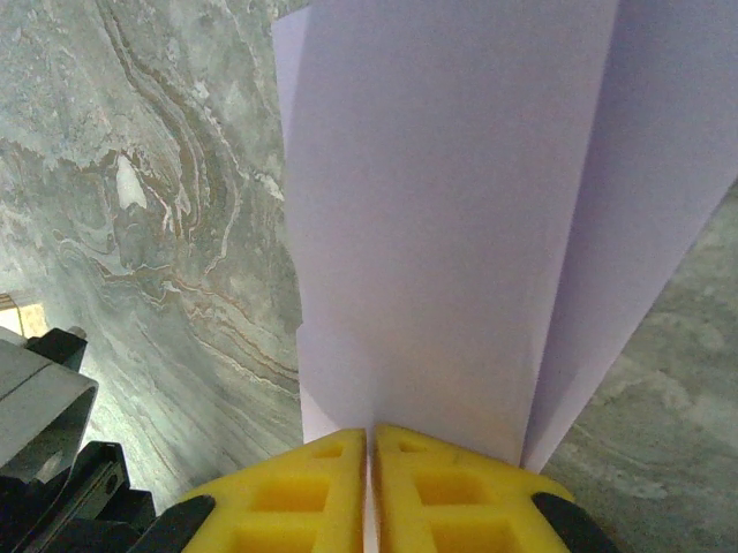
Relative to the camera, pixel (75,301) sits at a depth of 21.8 centimetres.
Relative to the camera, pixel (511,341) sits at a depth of 6.9 centimetres.
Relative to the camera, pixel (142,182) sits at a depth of 14.1 centimetres.
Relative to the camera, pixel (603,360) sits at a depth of 6.1 centimetres.
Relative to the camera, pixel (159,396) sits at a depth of 17.3 centimetres.
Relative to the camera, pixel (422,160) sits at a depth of 7.2 centimetres.
